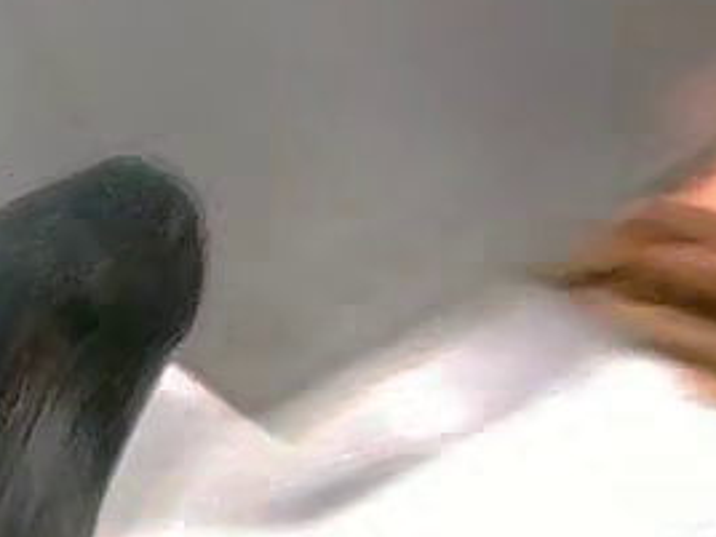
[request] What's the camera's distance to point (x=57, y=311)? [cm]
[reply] Looks like 7.6 cm.
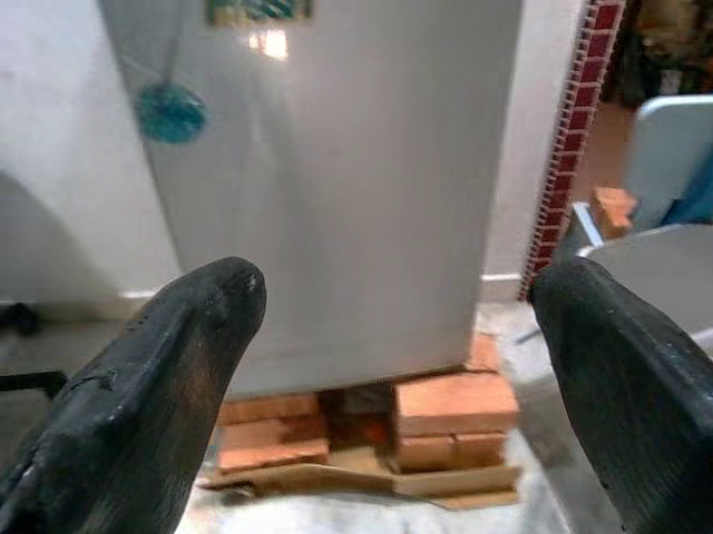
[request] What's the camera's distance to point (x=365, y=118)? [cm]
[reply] Looks like 53.0 cm.
